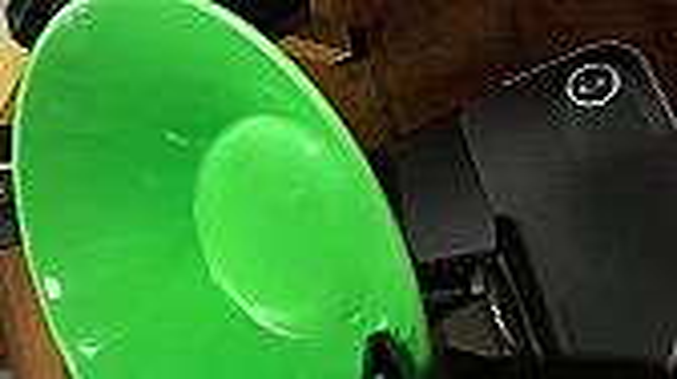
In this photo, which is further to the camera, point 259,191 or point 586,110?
point 586,110

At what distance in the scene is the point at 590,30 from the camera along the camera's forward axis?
683 millimetres

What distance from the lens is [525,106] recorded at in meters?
0.508

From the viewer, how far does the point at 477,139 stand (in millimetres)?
552

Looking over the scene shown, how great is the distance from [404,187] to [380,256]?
1.782 ft

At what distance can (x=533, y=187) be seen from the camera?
0.506 metres

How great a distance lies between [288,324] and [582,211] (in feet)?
1.481

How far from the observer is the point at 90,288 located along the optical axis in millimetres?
173

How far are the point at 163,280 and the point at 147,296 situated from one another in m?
0.010

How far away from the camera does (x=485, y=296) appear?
47.2 centimetres

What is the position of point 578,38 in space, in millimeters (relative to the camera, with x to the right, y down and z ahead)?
(460, -289, 696)

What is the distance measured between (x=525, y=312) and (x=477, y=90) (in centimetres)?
50.5

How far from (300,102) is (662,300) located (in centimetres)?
52.1

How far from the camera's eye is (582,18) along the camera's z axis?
0.688 m

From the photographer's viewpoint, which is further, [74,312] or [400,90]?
[400,90]

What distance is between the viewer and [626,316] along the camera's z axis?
1.480ft

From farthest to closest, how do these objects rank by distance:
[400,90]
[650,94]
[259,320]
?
1. [400,90]
2. [650,94]
3. [259,320]

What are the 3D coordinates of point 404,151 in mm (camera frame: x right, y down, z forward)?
(125, -71, 677)

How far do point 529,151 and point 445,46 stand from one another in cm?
43.6

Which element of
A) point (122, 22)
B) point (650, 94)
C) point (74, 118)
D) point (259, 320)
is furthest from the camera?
point (650, 94)

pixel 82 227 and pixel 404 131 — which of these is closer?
pixel 82 227

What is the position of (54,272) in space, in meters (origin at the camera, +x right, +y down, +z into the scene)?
(-0.129, 0.038, 0.166)

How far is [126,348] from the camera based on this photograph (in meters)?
0.169
